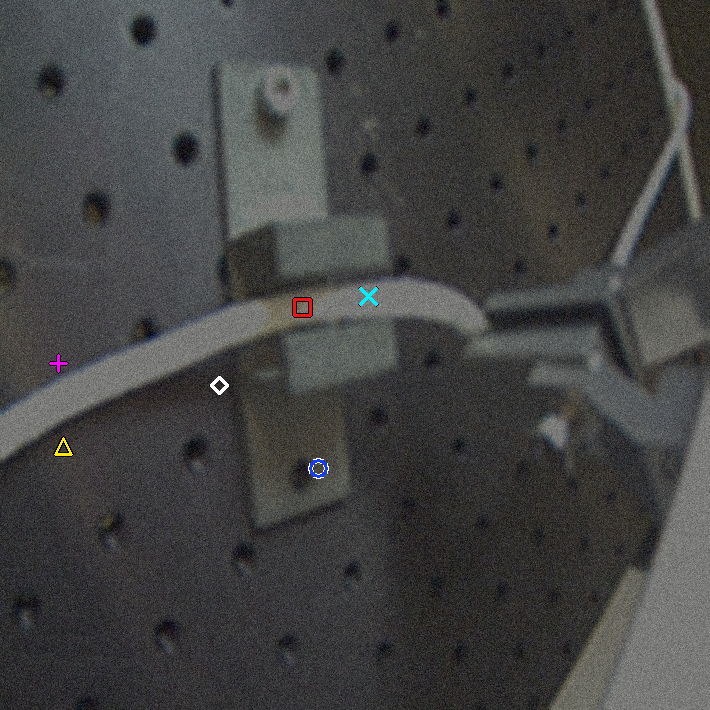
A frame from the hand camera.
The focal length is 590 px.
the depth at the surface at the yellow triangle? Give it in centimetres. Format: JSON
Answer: {"estimate_cm": 11.6}
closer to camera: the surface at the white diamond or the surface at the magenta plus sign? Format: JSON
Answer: {"estimate": "surface at the magenta plus sign"}
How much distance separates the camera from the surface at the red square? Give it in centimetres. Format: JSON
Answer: {"estimate_cm": 12.9}
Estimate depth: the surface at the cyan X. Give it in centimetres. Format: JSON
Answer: {"estimate_cm": 13.1}
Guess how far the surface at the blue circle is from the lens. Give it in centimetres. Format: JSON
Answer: {"estimate_cm": 15.1}
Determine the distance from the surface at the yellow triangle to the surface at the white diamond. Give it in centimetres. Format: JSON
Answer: {"estimate_cm": 3.9}
